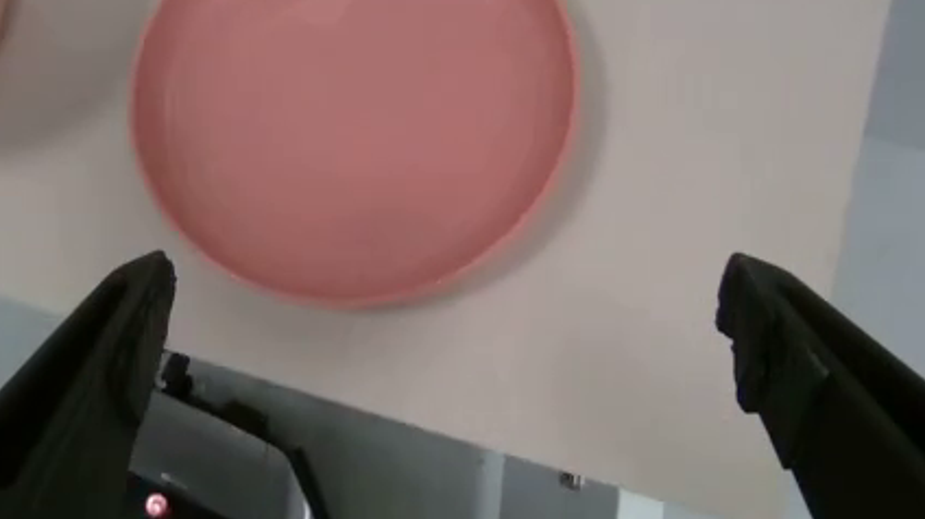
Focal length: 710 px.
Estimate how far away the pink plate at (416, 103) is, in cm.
27.8
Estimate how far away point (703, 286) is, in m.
0.26
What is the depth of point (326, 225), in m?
0.28
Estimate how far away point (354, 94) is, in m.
0.29
